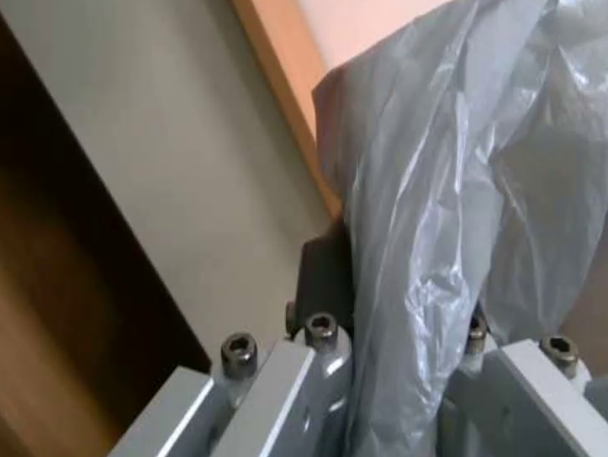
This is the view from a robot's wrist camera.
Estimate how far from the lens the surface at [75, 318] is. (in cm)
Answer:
The camera is 50.9 cm from the surface at [75, 318].
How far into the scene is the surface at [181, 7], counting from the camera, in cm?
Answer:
Its depth is about 28.2 cm.
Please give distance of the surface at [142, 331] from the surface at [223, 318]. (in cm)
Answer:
Somewhere around 30.4 cm.
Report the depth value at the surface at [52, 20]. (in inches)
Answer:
The camera is 11.5 in from the surface at [52, 20].
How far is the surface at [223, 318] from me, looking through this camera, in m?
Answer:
About 0.346 m.
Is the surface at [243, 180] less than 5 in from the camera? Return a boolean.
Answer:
false
